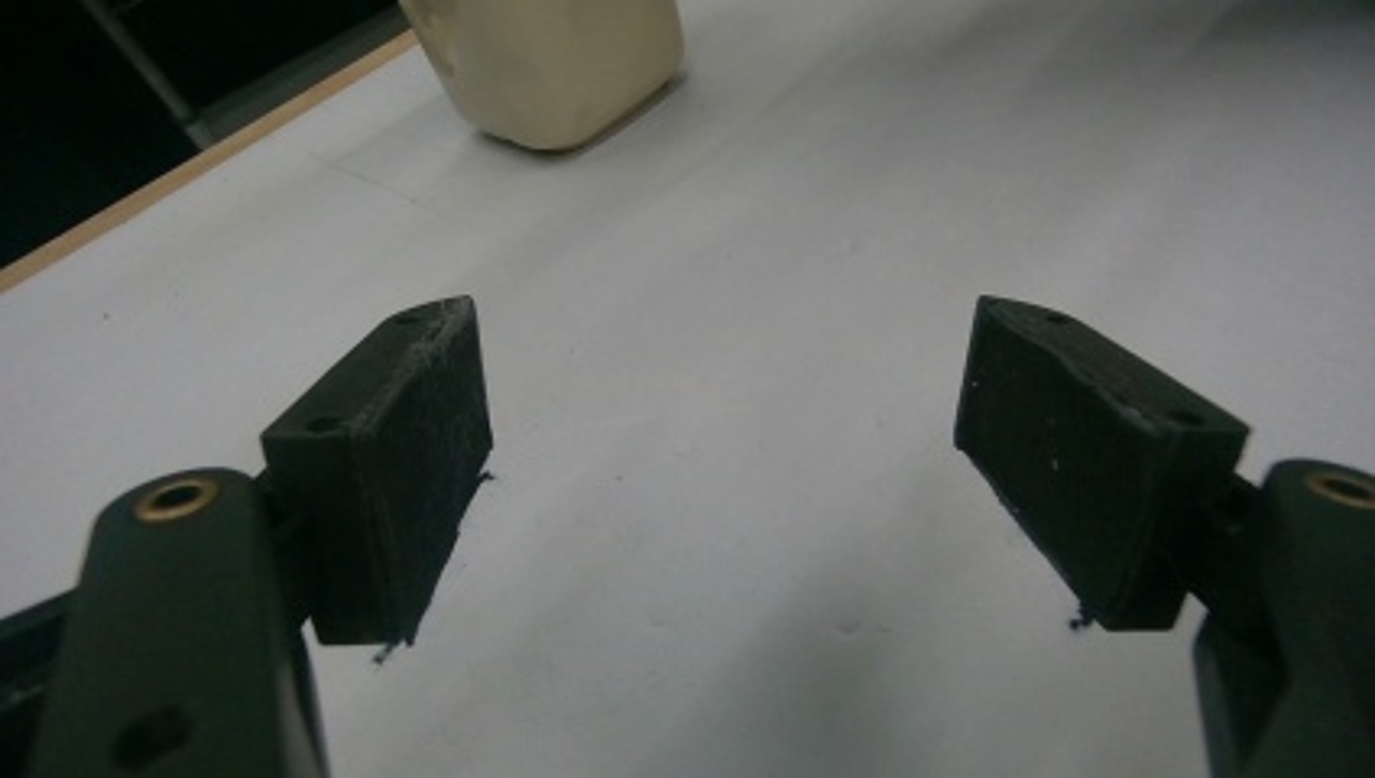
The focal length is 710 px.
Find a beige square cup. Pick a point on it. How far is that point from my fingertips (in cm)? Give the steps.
Where the fingertips would meet: at (719, 359), depth: about 10.8 cm
Beige square cup: at (552, 66), depth: about 24.1 cm
Ahead = object depth - fingertip depth = 24.1 - 10.8 = 13.3 cm
Right of the fingertips: about -5.1 cm
Down from the fingertips: about -10.7 cm
Straight-line distance = sqrt(ahead^2 + right^2 + down^2) = sqrt(13.3^2 + (-5.1)^2 + (-10.7)^2) = 17.8 cm
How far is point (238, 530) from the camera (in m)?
0.068
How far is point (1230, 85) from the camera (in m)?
0.204
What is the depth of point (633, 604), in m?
0.143
